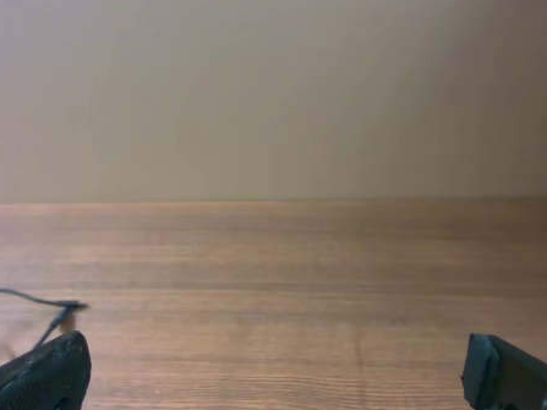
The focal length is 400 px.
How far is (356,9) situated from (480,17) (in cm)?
16.5

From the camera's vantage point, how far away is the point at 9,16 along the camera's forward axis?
1.746ft

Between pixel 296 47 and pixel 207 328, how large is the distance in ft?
1.25

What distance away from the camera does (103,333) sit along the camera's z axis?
0.37 m

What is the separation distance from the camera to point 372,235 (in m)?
0.52

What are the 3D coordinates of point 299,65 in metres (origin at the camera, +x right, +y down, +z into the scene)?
(0.036, -0.192, 0.547)

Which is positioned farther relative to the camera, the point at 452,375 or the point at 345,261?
the point at 345,261

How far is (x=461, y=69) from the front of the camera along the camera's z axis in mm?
542

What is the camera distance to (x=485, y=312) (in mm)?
374

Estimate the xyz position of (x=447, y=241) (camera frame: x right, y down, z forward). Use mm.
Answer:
(220, 46, 495)

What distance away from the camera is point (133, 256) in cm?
49.0

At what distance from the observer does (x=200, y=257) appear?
48.2cm

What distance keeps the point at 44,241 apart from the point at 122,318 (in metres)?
0.22

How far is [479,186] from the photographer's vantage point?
24.11 inches

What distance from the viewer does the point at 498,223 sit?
21.07 inches

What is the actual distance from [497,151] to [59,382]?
0.65 m

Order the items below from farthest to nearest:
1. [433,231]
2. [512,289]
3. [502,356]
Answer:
[433,231] > [512,289] > [502,356]

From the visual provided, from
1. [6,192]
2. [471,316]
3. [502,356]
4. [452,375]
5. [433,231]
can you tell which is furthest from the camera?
[6,192]

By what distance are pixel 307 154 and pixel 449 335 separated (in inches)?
13.20

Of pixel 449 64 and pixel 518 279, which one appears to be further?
pixel 449 64

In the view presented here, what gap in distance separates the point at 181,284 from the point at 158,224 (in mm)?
156

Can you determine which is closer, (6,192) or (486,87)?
(486,87)

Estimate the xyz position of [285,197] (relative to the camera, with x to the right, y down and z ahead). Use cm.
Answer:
(2.0, -1.2, 63.2)
